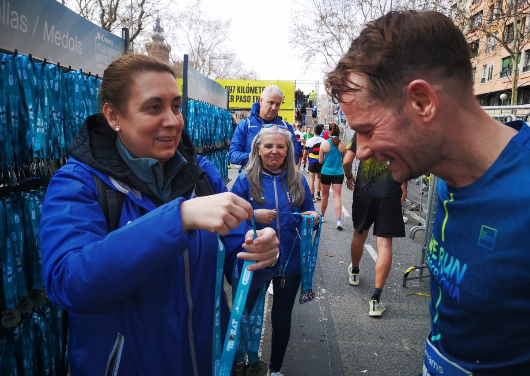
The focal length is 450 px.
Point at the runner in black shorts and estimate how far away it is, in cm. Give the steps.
Location: (377, 213)
Edge pixels: (355, 134), (379, 315)
Size in pixels = √((379 − 355)² + (315 − 134)²) = 183 px
True size ≈ 155.4 cm
Depth = focal length × true size ÷ size in pixels = 450 × 155.4 ÷ 183 = 382.1 cm
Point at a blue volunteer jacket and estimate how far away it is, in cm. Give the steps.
Location: (282, 218)
Edge pixels: (262, 174), (299, 272)
Size in pixels = √((299 − 262)² + (272 − 174)²) = 105 px
True size ≈ 67.7 cm
Depth = focal length × true size ÷ size in pixels = 450 × 67.7 ÷ 105 = 290.1 cm
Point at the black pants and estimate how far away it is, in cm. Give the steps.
Location: (282, 317)
Edge pixels: (274, 371), (288, 275)
Size in pixels = √((288 − 274)² + (371 − 275)²) = 97 px
True size ≈ 61.0 cm
Depth = focal length × true size ÷ size in pixels = 450 × 61.0 ÷ 97 = 283.0 cm
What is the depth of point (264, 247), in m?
1.736
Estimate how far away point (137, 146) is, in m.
1.818
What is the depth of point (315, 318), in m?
3.646
